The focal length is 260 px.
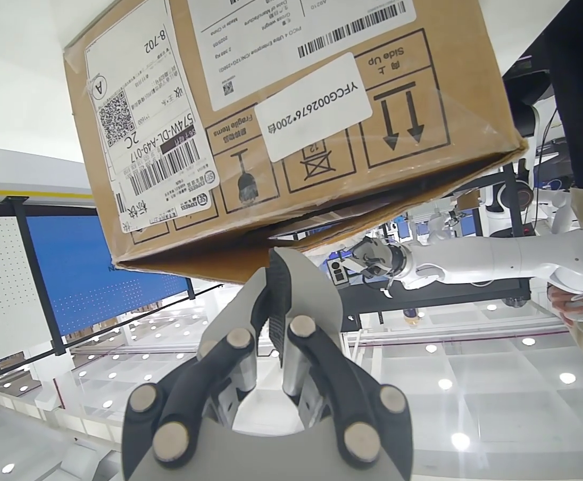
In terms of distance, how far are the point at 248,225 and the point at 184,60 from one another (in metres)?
0.099

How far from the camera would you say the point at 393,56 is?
0.372ft

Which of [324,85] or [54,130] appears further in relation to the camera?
[54,130]

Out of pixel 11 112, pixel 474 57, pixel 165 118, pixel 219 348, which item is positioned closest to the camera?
pixel 219 348

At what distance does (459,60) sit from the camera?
0.350 feet

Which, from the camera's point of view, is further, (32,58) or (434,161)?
(32,58)

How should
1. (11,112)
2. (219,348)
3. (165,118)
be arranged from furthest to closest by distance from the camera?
(11,112)
(165,118)
(219,348)

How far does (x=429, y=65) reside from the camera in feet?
0.361

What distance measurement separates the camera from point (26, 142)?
0.254 meters

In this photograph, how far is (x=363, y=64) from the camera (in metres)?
0.117

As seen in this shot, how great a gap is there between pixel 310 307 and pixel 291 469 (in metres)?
0.047

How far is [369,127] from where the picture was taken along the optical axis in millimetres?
119

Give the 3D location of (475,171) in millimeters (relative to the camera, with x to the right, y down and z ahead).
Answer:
(82, -30, 116)

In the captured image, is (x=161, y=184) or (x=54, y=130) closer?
(x=161, y=184)

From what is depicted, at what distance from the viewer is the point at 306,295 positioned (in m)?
0.094

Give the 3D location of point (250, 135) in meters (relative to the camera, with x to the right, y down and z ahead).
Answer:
(-0.022, -0.053, 0.134)

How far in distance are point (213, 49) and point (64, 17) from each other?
0.113 m

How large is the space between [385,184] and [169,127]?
0.408 ft

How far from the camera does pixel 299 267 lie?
3.98 inches

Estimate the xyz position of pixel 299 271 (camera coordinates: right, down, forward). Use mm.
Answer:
(2, 13, 100)

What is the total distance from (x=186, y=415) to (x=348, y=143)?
0.391 feet

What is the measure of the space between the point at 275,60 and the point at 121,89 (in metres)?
0.103

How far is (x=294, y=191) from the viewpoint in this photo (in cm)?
13.1
